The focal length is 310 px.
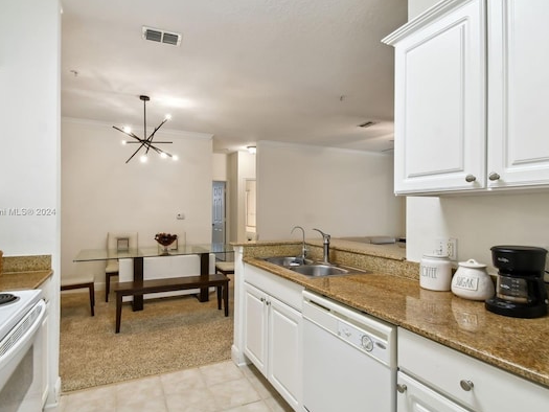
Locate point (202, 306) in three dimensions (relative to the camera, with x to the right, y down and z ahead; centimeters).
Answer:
(-94, 131, 388)

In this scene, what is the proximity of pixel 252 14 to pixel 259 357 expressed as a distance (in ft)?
8.07

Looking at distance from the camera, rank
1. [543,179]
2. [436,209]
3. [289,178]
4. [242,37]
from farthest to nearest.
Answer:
[289,178] > [242,37] > [436,209] > [543,179]

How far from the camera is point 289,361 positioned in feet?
6.08

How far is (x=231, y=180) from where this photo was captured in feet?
23.8

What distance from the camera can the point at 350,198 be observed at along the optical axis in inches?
264

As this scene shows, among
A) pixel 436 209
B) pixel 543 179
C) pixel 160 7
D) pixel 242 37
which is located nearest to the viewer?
pixel 543 179

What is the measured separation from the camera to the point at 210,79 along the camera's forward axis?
3.22 meters

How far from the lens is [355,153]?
681 cm

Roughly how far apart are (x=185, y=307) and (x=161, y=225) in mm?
1730

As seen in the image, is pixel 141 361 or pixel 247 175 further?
pixel 247 175

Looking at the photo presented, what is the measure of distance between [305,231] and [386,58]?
146 inches

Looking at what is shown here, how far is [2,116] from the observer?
1.85 m

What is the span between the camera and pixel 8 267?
184 centimetres

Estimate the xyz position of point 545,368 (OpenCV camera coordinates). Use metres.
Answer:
(0.69, 0.41, 0.81)

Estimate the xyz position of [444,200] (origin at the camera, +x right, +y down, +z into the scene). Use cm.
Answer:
(92, -3, 172)

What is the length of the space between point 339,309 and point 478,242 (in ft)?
2.54

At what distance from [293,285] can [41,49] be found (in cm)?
222

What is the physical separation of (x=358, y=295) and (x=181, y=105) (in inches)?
134

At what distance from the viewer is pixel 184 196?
5.23m

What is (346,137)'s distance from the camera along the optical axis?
5.77m

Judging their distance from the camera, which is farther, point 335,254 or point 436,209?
point 335,254

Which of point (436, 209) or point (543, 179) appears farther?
point (436, 209)
